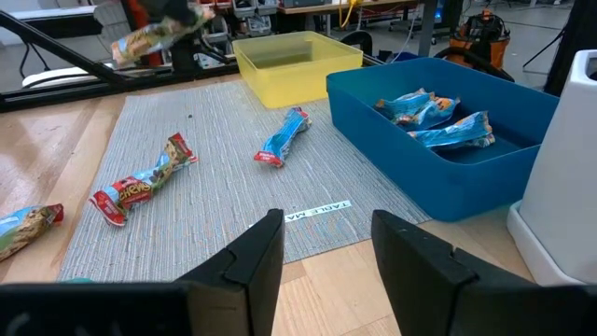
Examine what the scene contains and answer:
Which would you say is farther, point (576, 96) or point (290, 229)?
point (290, 229)

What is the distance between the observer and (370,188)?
12.33 inches

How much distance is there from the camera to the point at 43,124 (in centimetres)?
51.4

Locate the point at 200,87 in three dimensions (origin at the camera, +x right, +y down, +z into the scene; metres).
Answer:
(-0.206, -0.171, 0.623)

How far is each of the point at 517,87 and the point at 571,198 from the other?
22.3 centimetres

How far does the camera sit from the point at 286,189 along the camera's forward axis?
319 mm

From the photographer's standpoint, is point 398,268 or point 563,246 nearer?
point 398,268

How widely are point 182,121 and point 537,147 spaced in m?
0.455

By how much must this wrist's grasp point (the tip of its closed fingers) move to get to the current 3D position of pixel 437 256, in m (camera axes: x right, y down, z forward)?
(0.022, 0.001, -0.039)

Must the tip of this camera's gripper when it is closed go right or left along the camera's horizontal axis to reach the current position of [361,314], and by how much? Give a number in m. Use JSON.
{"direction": "right", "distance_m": 0.031}

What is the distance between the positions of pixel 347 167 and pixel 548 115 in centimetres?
21.9

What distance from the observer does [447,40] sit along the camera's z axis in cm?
365.5

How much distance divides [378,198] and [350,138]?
116 millimetres

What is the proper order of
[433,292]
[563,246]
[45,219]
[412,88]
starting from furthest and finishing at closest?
[412,88]
[45,219]
[563,246]
[433,292]

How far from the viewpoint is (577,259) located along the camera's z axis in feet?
0.586

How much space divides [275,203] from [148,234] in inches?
4.75

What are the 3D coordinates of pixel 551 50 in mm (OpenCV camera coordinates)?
(2772, -1316, 3305)

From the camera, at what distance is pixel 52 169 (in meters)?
0.387

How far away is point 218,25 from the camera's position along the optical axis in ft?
7.226

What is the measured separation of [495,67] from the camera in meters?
2.516

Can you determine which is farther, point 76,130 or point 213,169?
point 76,130

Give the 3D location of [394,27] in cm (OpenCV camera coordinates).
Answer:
(134.6, -204.1, 431.1)

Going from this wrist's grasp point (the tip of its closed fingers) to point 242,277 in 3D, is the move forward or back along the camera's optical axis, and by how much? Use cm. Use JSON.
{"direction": "back", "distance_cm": 5.0}

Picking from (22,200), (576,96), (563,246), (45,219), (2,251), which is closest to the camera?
(576,96)

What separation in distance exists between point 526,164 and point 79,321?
0.982 ft

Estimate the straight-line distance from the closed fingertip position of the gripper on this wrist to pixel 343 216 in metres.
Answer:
0.177

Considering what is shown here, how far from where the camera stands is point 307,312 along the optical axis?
20.6cm
